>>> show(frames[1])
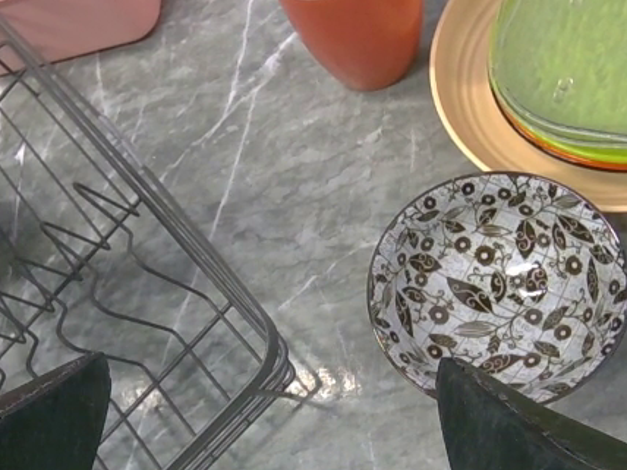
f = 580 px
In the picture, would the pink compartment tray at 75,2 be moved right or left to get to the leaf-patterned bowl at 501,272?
right
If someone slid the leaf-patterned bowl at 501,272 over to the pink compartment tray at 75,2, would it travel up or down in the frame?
up
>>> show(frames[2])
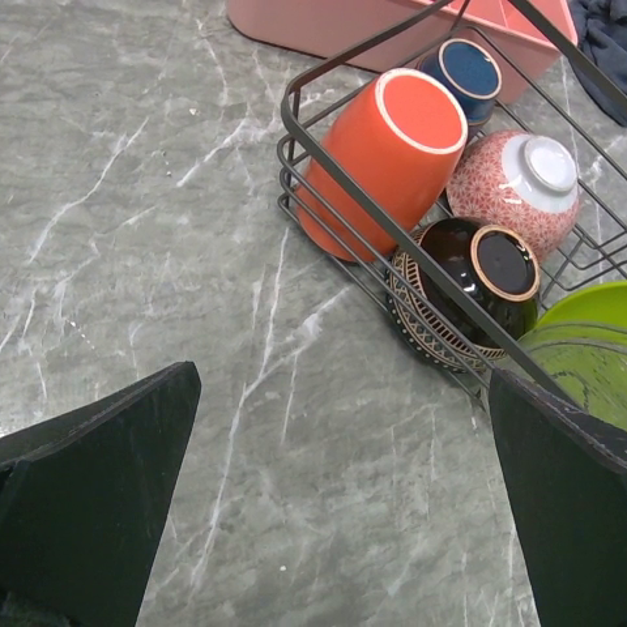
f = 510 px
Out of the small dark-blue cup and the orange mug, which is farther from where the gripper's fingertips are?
small dark-blue cup
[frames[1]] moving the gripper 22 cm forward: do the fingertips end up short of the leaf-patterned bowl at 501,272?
No
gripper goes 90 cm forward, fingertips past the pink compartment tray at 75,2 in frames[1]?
Yes
